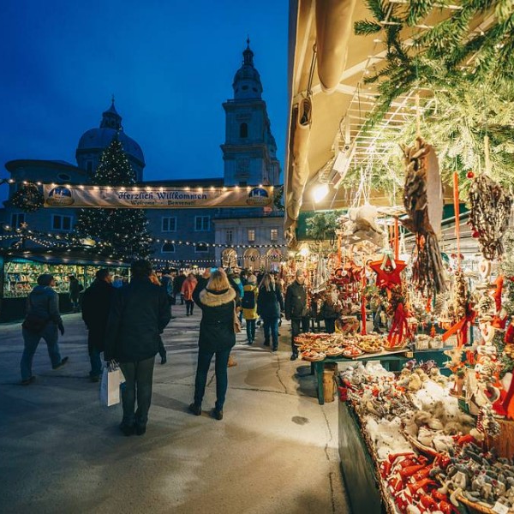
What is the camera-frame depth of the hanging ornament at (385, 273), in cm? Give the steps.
Opposite edges: (369, 266), (406, 266)
Actual size across the view ~ 34.7 cm
Apparent size = 406 - 369 = 37 px
Focal length ~ 330 px
Depth = focal length * actual size / apparent size = 330 * 34.7 / 37 = 309.5 cm
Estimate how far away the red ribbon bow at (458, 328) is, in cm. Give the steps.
Opposite edges: (471, 304), (442, 340)
Actual size across the view ~ 32.7 cm
Apparent size = sqrt((471 - 442)**2 + (340 - 304)**2) = 46 px
Depth = focal length * actual size / apparent size = 330 * 32.7 / 46 = 234.6 cm
